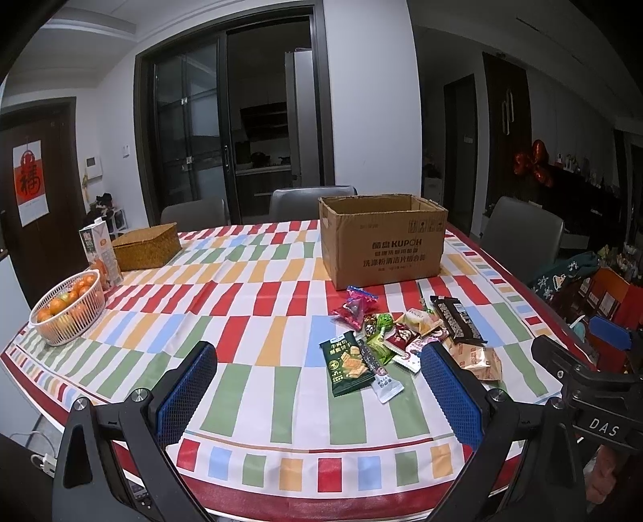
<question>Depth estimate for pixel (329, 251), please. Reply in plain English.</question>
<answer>Measured from the camera, pixel (329, 251) is 0.48 m away.</answer>
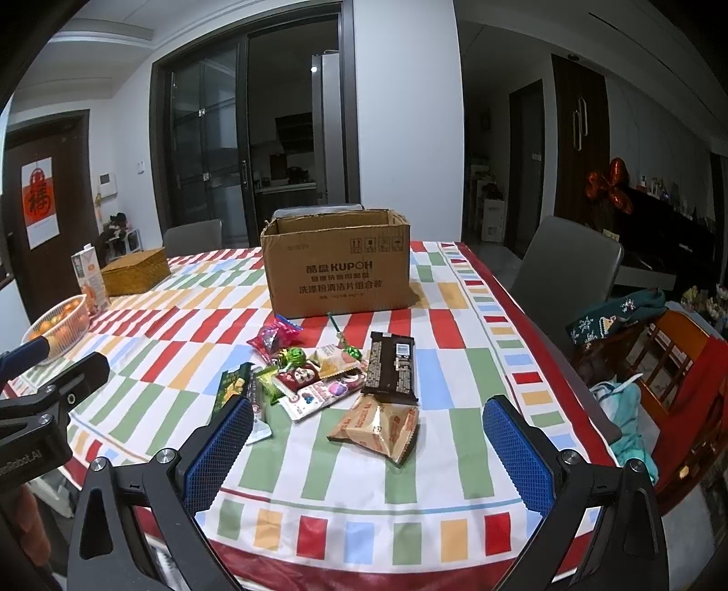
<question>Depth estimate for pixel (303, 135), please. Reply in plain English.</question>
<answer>Measured from the camera, pixel (303, 135) is 3.10 m away.</answer>
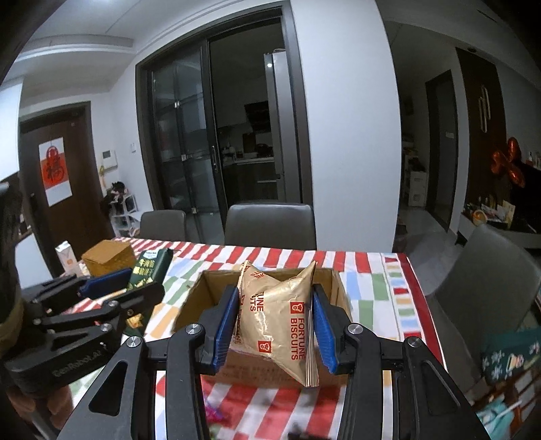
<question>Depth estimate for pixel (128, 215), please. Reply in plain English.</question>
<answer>Measured from the camera, pixel (128, 215) is 1.81 m away.</answer>
